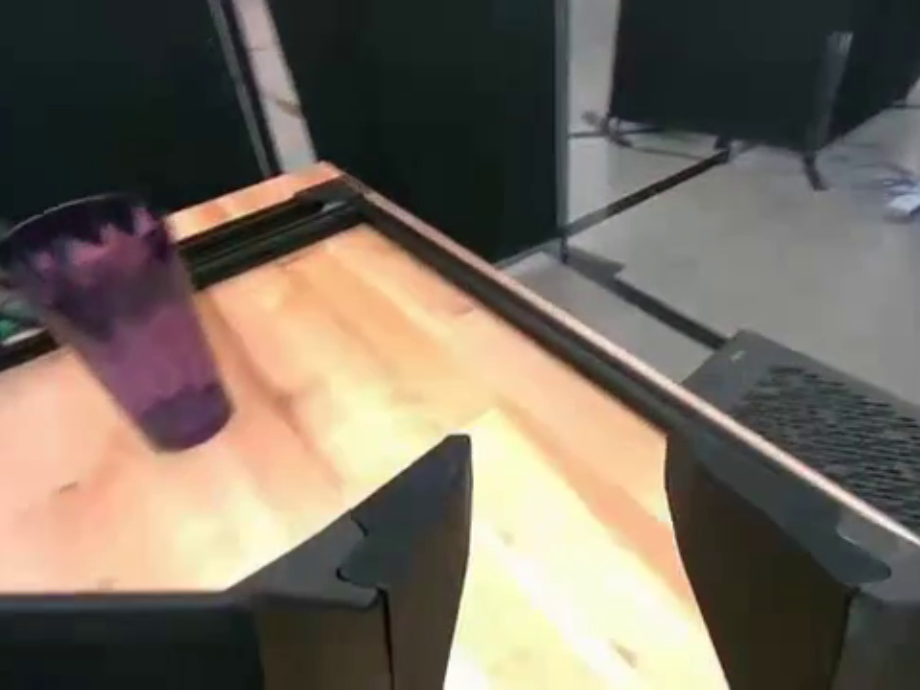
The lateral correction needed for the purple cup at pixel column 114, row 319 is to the left.
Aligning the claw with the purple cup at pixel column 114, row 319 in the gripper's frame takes 23.7cm to the left and 5.3cm down.
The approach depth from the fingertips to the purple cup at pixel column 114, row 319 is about 24.2cm.
